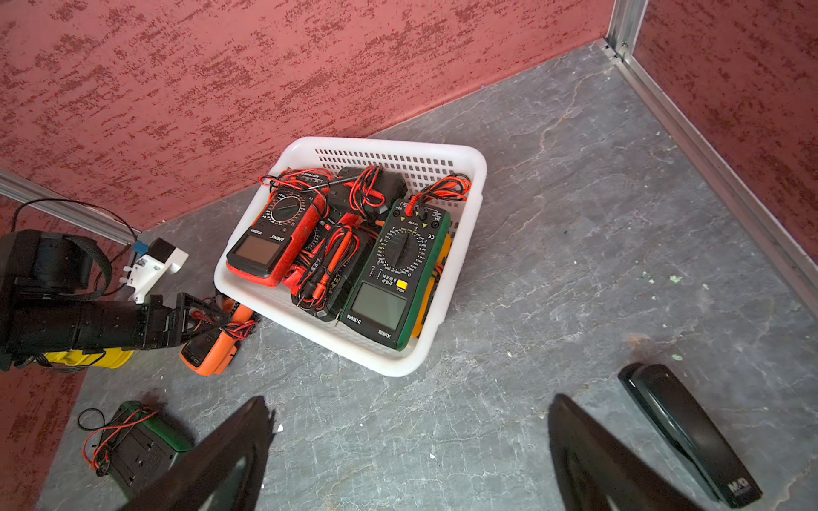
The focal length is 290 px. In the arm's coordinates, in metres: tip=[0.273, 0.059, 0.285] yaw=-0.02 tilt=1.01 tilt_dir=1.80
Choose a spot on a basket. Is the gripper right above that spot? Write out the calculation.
Basket: pixel (380, 145)
Where the gripper would land: (493, 420)
Gap right in the image ≈ -0.102 m
Gap up in the image ≈ 0.321 m
Image right, in the arm's axes = (cos(yaw), sin(yaw)) = (cos(-0.02), sin(-0.02)) = (1.000, -0.020)
Image up, in the arm's axes = (-sin(yaw), cos(yaw)) = (0.020, 1.000)
Move = gap right × image right + gap up × image up = -0.102 × (1.000, -0.020) + 0.321 × (0.020, 1.000) = (-0.096, 0.323) m
Goal = tip + move = (0.273, 0.059) + (-0.096, 0.323) = (0.177, 0.382) m
Distance to move = √((-0.096)² + 0.323²) = 0.337 m
Lined up (within 0.02 m)? 0.337 ≥ 0.02, so no
